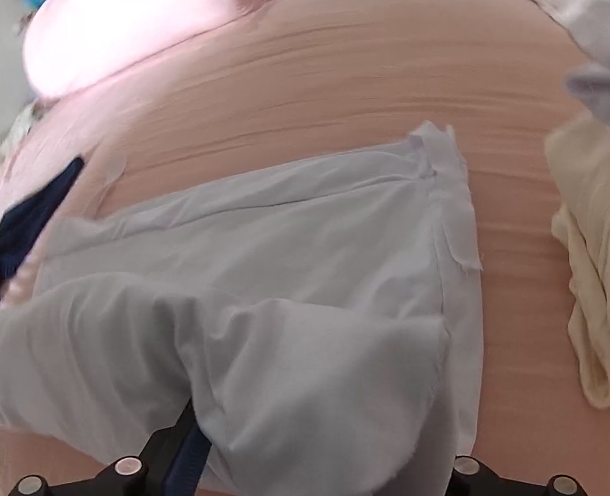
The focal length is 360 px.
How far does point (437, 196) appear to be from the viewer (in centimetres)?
18.7

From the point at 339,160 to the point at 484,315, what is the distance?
0.460 feet

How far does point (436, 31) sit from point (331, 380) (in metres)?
0.469

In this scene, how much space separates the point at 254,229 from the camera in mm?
222

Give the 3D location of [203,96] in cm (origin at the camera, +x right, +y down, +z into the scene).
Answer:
(-13.0, -20.3, 42.7)

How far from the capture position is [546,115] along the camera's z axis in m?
0.228

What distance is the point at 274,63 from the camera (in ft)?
1.402

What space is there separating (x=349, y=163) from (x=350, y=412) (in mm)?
189

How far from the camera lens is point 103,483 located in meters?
0.056

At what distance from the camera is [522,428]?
0.113 meters

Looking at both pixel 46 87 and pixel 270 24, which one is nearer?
pixel 270 24

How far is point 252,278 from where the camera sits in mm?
196

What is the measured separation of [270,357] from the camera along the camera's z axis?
0.086 metres

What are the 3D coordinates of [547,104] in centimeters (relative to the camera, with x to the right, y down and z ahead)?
(20.5, -13.2, 23.6)

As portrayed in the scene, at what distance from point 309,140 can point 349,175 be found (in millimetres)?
71

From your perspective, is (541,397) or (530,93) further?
(530,93)

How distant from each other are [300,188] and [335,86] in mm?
164

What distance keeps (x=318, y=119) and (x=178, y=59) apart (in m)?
0.529

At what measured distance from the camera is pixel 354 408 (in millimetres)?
70

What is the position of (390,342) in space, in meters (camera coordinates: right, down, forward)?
(0.019, 0.021, 0.077)

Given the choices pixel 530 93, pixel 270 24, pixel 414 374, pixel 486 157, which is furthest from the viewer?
pixel 270 24

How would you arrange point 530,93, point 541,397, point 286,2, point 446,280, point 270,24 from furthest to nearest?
point 286,2 → point 270,24 → point 530,93 → point 446,280 → point 541,397

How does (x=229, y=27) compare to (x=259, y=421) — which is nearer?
(x=259, y=421)
